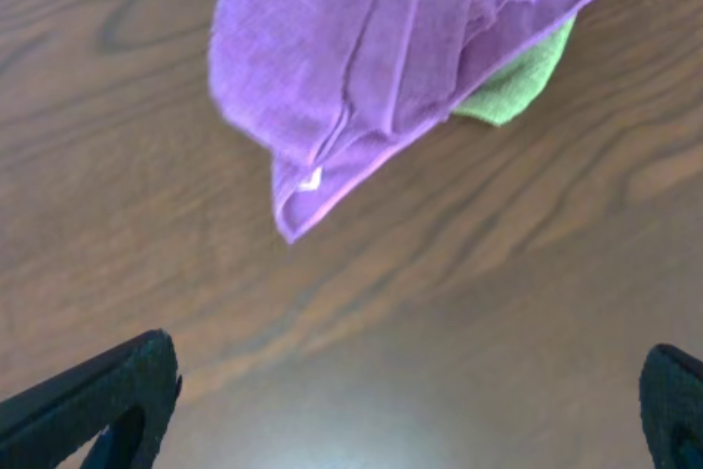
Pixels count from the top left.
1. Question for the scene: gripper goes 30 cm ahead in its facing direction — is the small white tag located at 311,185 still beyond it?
No.
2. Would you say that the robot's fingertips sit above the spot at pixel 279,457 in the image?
Yes.
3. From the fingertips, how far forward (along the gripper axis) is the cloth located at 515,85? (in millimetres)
230 mm.
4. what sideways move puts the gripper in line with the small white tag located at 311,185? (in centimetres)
6.1 cm to the left.
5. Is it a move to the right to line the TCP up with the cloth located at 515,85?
Yes.
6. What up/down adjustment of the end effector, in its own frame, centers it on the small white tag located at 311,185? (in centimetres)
4.6 cm down.
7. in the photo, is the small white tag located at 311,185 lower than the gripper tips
No.
